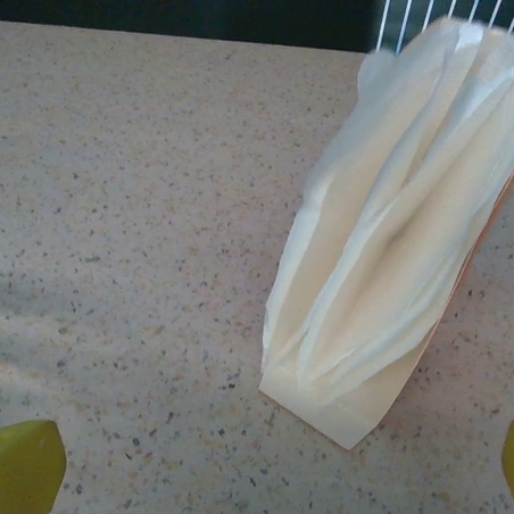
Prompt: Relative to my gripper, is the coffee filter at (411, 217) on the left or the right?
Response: right

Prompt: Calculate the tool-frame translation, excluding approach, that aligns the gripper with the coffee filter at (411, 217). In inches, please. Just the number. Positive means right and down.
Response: 1.6, -1.1

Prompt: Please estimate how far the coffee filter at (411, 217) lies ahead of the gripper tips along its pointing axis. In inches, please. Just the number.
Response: 2.6

